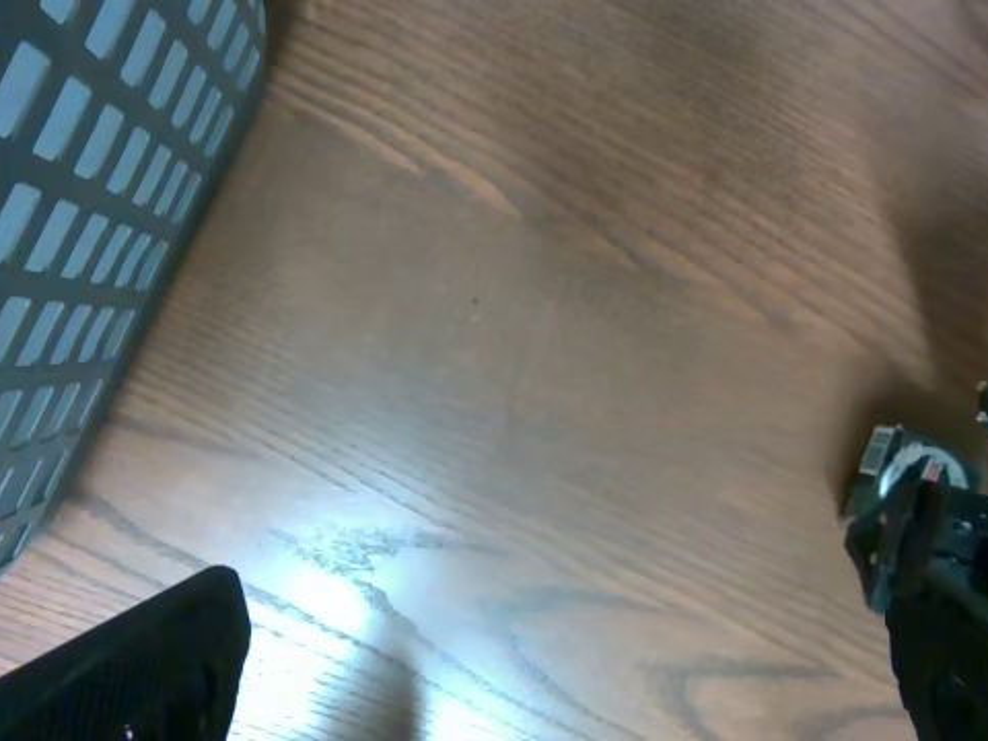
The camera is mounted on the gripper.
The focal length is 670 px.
You point straight at the grey slatted basket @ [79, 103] after moving 15.4 cm to the left and 5.6 cm up.
In this image, the depth of the grey slatted basket is roughly 21.1 cm.
